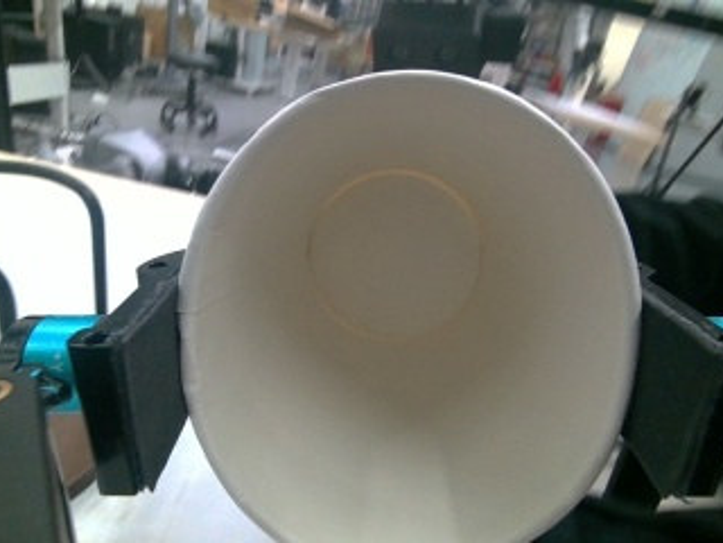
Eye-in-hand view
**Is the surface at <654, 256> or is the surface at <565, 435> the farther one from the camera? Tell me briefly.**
the surface at <654, 256>

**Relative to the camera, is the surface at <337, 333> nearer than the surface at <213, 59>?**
yes

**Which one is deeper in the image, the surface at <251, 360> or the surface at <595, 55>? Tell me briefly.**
Farther: the surface at <595, 55>

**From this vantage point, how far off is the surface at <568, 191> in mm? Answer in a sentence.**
It's roughly 86 mm from the lens.

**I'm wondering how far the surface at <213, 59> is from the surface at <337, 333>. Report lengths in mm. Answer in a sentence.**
I'd say 3248 mm.

